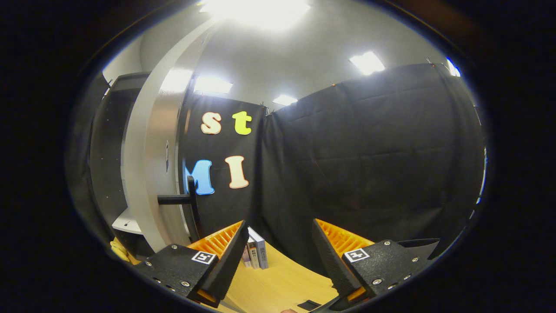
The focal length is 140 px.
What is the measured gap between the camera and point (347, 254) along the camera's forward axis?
65mm

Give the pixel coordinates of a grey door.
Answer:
(152, 165)

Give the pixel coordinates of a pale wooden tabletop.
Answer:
(282, 278)
